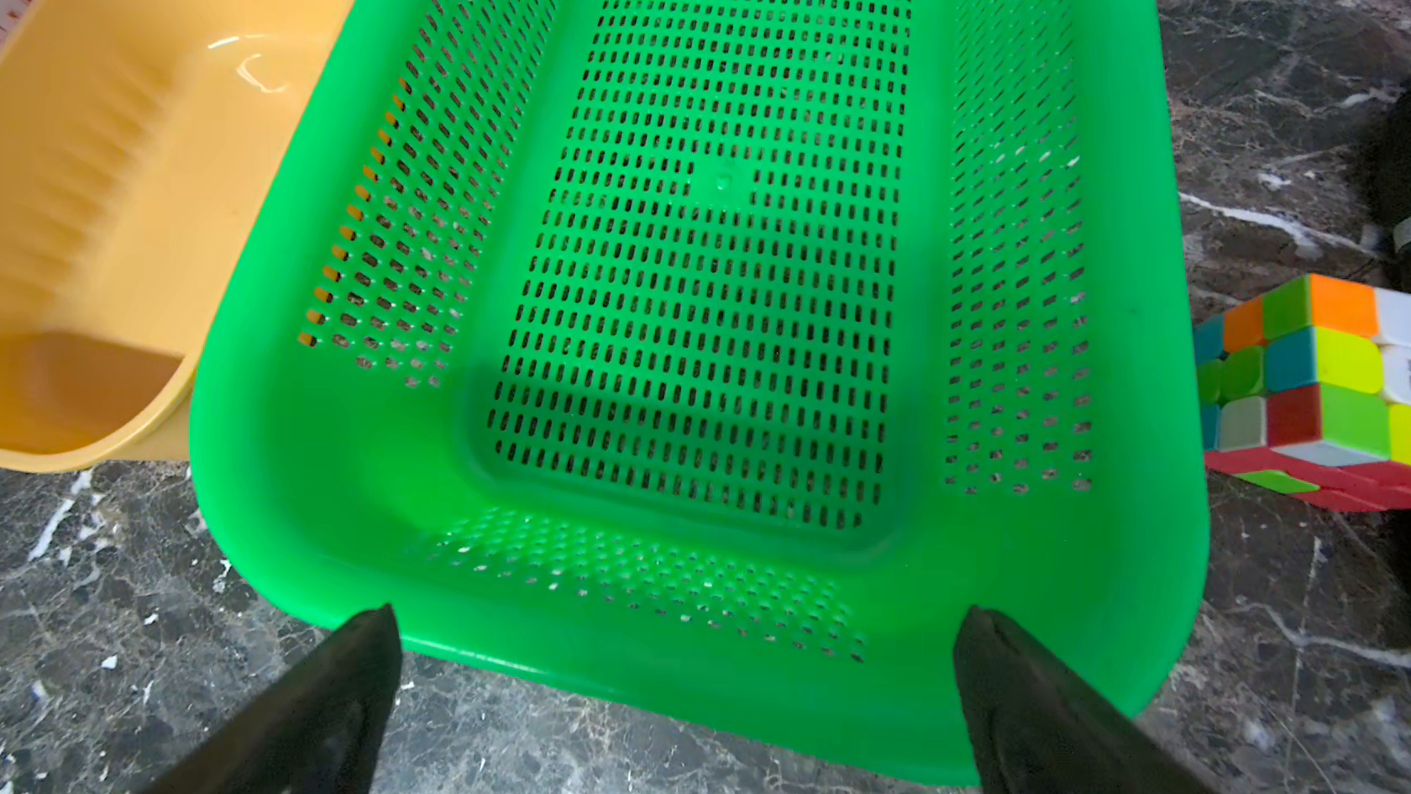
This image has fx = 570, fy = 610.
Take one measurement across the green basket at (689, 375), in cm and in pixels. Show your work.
Actual size: about 26.8 cm
Edges: (229, 289), (1183, 289)
Size in pixels = 1183 - 229 = 954 px
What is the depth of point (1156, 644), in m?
0.12
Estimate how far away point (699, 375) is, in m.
0.25
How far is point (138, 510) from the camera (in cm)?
25.2
